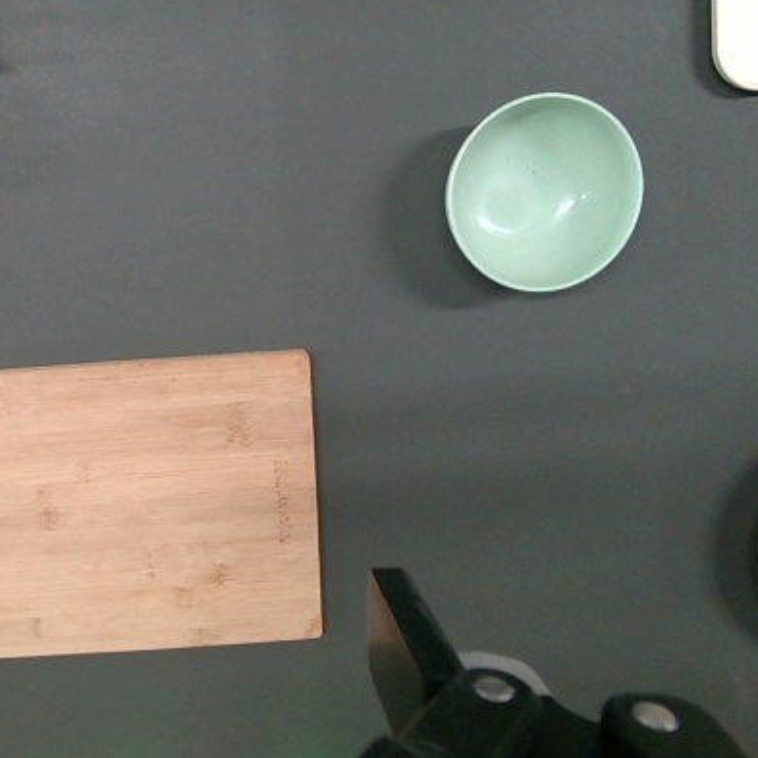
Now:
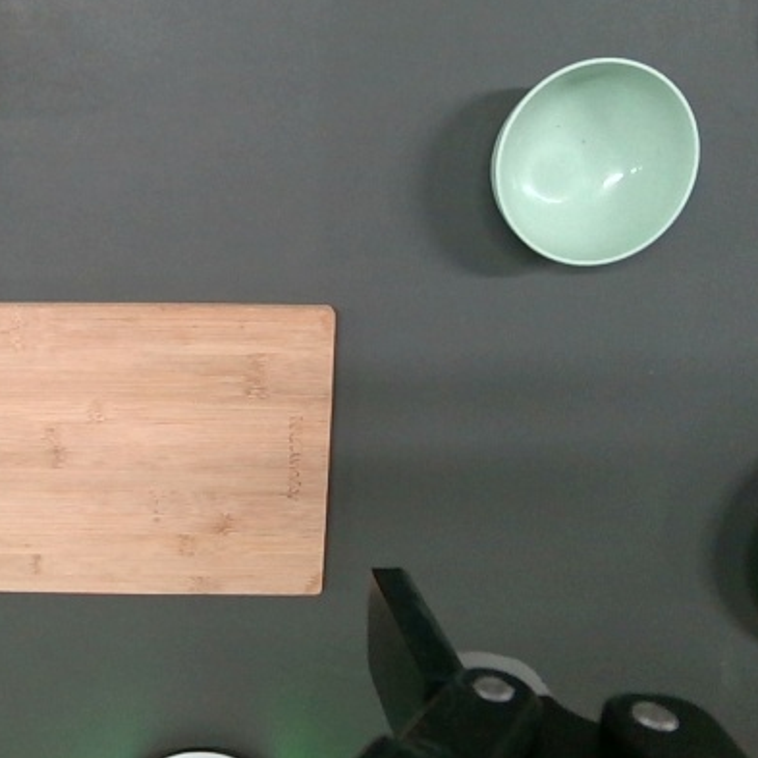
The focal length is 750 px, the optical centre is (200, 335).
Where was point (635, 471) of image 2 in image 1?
[622, 489]
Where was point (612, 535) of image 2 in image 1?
[607, 555]
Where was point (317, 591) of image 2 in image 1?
[317, 634]
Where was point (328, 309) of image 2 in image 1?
[302, 353]
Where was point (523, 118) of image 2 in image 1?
[471, 155]
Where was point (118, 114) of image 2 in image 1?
[84, 182]
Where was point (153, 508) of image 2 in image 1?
[147, 562]
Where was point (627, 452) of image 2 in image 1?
[612, 470]
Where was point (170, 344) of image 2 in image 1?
[151, 399]
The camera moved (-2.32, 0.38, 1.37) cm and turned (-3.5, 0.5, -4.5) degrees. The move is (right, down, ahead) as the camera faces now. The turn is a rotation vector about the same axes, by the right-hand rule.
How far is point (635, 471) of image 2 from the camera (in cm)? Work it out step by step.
In image 1: (622, 489)
Lens distortion: small
With the camera's turn undone = (622, 489) rotated by (3.5, -0.5, 4.5) degrees = (597, 473)
Shift in x = 597 − 635 = -38 px
Pixels from centre = 597 − 200 = 397 px
Depth = (focal length × move right − pixels from centre × move ahead) / shift = (750 × (-2.32) − 397 × 1.37) / (-38) = (-1740 − 543.89) / (-38) = -2283.89 / (-38) = 60.1 cm
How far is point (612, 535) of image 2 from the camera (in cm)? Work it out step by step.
In image 1: (607, 555)
Lens distortion: small
With the camera's turn undone = (607, 555) rotated by (3.5, -0.5, 4.5) degrees = (575, 535)
Shift in x = 575 − 612 = -37 px
Pixels from centre = 575 − 200 = 375 px
Depth = (focal length × move right − pixels from centre × move ahead) / shift = (750 × (-2.32) − 375 × 1.37) / (-37) = (-1740 − 513.75) / (-37) = -2253.75 / (-37) = 60.9 cm
